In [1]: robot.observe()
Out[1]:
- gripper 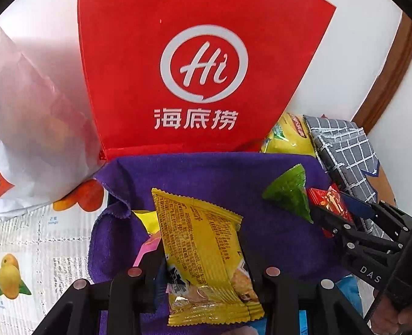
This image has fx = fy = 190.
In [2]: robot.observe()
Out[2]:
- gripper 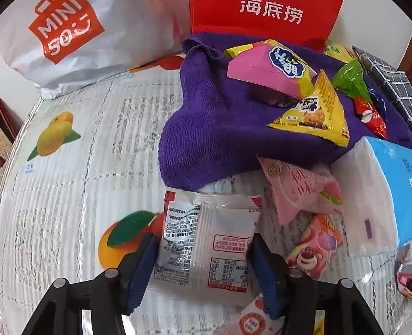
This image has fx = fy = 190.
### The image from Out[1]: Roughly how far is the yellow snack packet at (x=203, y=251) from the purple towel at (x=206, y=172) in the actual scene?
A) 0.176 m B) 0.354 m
A

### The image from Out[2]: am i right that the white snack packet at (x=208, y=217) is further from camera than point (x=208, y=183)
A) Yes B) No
B

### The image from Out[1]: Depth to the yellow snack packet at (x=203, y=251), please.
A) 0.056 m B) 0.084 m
B

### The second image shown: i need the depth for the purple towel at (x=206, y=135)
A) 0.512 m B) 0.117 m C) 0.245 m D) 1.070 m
B

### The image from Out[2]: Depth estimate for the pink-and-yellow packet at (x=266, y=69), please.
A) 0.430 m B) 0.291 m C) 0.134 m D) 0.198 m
C

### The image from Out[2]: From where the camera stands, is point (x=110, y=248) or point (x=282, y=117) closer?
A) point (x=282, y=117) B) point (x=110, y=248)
B

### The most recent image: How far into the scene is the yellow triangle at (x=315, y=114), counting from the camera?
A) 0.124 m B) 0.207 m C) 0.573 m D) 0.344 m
A

